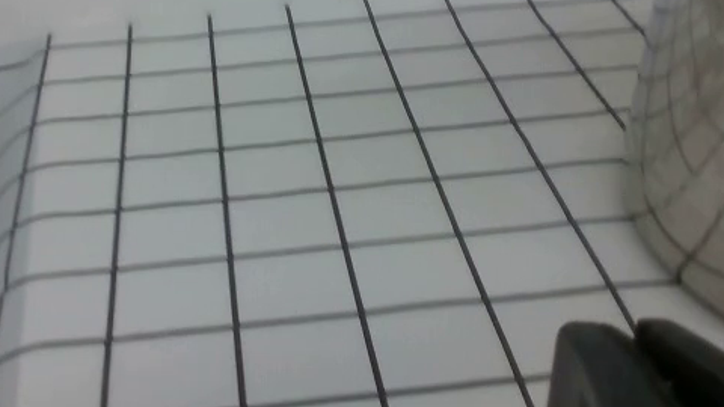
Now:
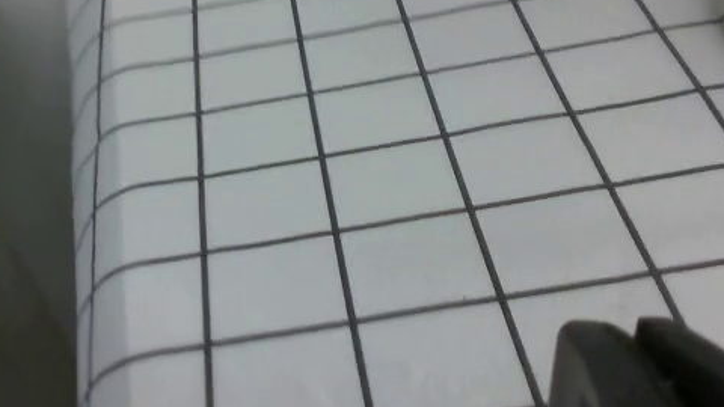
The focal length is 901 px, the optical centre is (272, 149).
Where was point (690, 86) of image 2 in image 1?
[601, 286]
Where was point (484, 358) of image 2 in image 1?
out of view
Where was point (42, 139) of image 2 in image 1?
out of view
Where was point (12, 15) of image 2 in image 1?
out of view
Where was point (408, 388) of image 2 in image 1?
out of view
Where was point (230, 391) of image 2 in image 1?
out of view
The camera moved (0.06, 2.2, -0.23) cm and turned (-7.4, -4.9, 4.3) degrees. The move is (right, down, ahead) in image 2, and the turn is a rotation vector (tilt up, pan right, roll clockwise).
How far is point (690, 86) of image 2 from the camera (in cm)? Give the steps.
Same point in image 1: (601, 286)
Lens distortion: small
With the camera's turn undone = (601, 286) rotated by (7.4, 4.9, -4.3) degrees = (693, 143)
Disparity in y = 143 - 86 = 57 px
Pixels from centre = 143 - 149 = -6 px
Depth = (focal length · move down - pixels from centre · move ahead) / disparity = (901 · 2.2 - (-6) · (-0.23)) / 57 = (1982.2 - 1.38) / 57 = 1980.82 / 57 = 34.8 cm
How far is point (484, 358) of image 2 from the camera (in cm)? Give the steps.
Same point in image 1: out of view, so can't triangulate
Depth ≈ 28.4 cm
